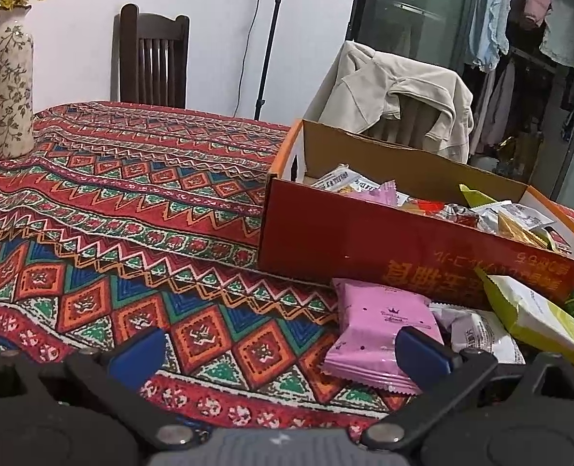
Point to a pink packet.
<376, 334>
Is the surface at <181, 16> at less than 60 inches from the camera? Yes or no?
Yes
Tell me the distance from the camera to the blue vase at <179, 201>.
Not in view
Find the floral vase and give the pixel.
<7, 83>
How far into the scene is the surface at <528, 150>, counting from the camera?
128.9 inches
